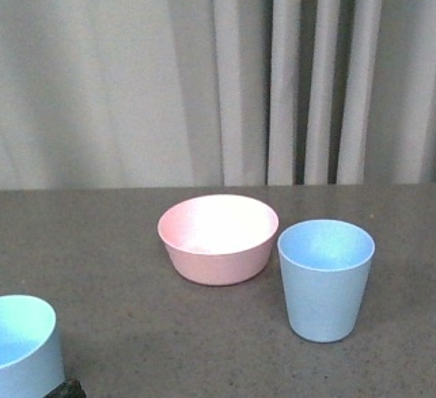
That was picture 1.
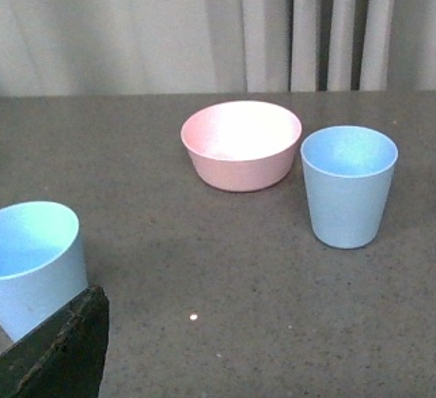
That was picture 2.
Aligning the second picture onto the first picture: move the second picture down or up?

down

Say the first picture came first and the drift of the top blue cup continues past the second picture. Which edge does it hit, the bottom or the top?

the top

